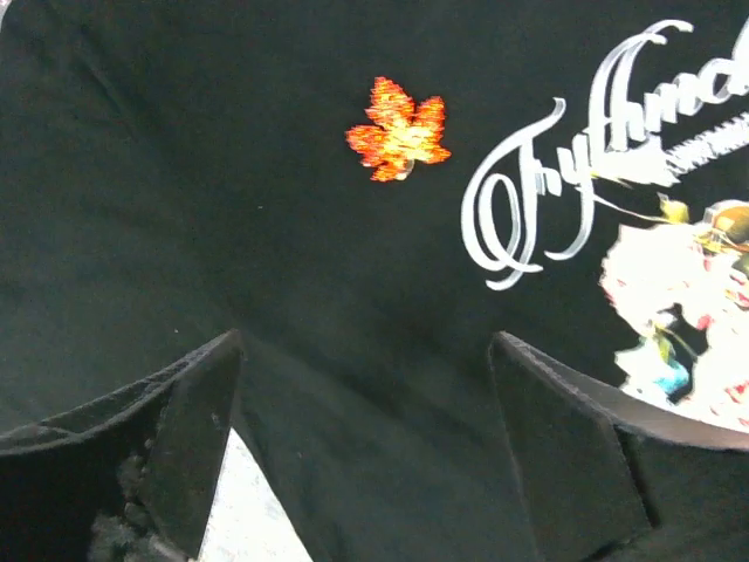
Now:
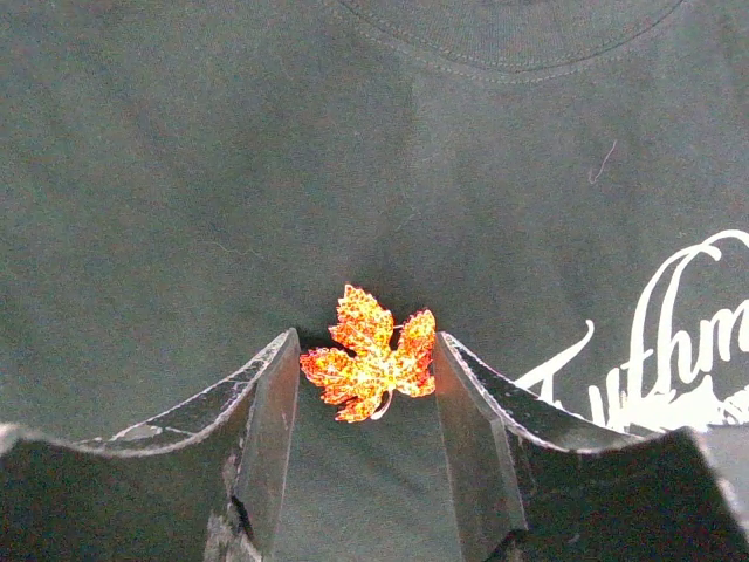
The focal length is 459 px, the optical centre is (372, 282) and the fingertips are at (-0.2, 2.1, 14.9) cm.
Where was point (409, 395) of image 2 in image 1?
[426, 161]
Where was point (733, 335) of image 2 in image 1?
[677, 102]
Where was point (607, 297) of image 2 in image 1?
[569, 80]
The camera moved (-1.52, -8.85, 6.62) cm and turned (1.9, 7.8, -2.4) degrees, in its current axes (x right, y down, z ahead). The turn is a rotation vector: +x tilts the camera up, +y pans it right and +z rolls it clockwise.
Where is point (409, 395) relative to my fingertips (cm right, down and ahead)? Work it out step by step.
Match in image 1: (426, 161)
Lens distortion: small
With the camera's turn undone = (426, 161) rotated by (-1.9, -7.8, 2.4) degrees = (368, 179)
Parallax in y = 179 - 395 = -216 px
Pixels from centre = 179 - 282 = -103 px
Depth = (focal length * move down - pixels from centre * move ahead) / parallax = (459 * (-8.85) - (-103) * 6.62) / (-216) = (-4062.15 - (-681.86)) / (-216) = -3380.29 / (-216) = 15.6 cm
Right of the camera = (x - centre x) * depth / focal length = (409 - 372) * 15.6 / 459 = 1.3 cm
Down from the camera = (y - centre y) * depth / focal length = (395 - 282) * 15.6 / 459 = 3.8 cm
From the fingertips = (right, down, depth) - fingertips = (1.3, 3.8, 15.6) - (-0.2, 2.1, 14.9) = (1.5, 1.7, 0.7) cm
If I closed now, would that point be between the fingertips? maybe
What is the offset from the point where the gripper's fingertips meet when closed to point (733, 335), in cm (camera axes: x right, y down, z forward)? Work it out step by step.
Match in image 1: (677, 102)
Lens distortion: small
With the camera's turn undone = (677, 102) rotated by (-1.9, -7.8, 2.4) degrees = (597, 143)
Parallax in y = 143 - 335 = -192 px
Pixels from centre = 143 - 282 = -139 px
Depth = (focal length * move down - pixels from centre * move ahead) / parallax = (459 * (-8.85) - (-139) * 6.62) / (-192) = (-4062.15 - (-920.18)) / (-192) = -3141.97 / (-192) = 16.4 cm
Right of the camera ~ 13.1 cm
Down from the camera ~ 1.9 cm
From the fingertips = (right, down, depth) - fingertips = (13.1, 1.9, 16.4) - (-0.2, 2.1, 14.9) = (13.3, -0.2, 1.5) cm
If I closed now, would that point be between the fingertips? no
